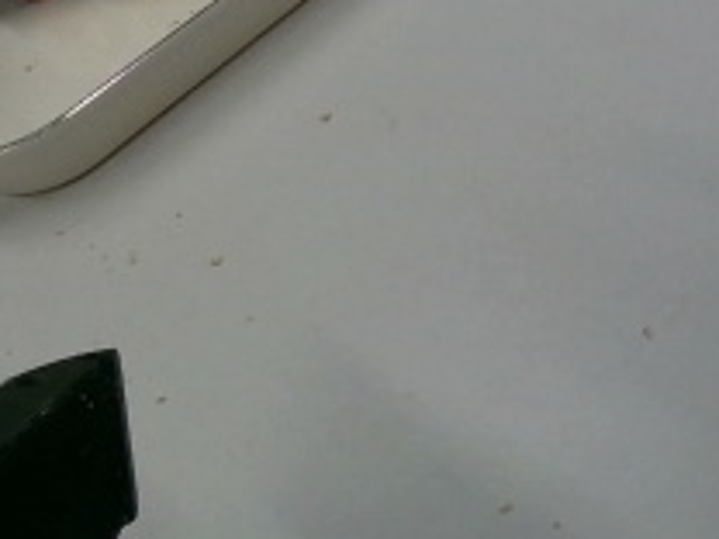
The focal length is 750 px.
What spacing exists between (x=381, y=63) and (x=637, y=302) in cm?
9.1

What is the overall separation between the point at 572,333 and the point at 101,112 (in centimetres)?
11.7

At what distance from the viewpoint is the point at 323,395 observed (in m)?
0.133

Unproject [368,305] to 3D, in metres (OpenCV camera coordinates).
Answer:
(0.002, 0.007, 0.142)

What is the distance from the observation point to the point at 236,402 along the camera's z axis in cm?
13.7

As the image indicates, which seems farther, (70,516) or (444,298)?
(444,298)

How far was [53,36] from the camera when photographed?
0.228 m

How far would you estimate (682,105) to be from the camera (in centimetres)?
15.2

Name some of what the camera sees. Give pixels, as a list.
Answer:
- tray (84, 98)

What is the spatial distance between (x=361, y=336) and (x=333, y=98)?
0.227 ft

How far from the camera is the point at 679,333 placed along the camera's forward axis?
121 mm

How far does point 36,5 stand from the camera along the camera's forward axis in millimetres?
242

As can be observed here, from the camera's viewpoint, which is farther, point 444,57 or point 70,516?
point 444,57

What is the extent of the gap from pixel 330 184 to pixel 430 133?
0.082ft

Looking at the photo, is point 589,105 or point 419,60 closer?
point 589,105

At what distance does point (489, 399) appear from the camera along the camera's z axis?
0.404 feet

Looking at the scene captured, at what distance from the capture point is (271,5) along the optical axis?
19.8 centimetres

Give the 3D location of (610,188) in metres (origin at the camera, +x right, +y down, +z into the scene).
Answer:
(0.049, -0.016, 0.144)
